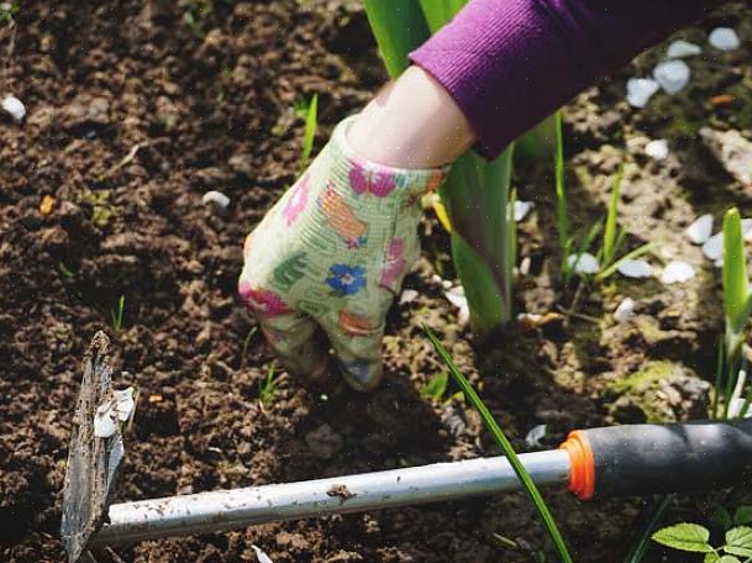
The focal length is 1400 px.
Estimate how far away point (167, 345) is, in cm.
73.6
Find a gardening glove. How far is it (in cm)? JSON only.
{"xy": [335, 263], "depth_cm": 65.7}
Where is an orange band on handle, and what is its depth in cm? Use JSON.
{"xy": [579, 464], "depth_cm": 63.5}
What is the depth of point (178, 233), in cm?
76.8
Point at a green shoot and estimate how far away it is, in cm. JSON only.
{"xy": [611, 220], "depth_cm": 72.2}
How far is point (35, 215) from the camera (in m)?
0.753
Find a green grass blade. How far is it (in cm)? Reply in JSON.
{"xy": [734, 282], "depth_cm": 66.5}
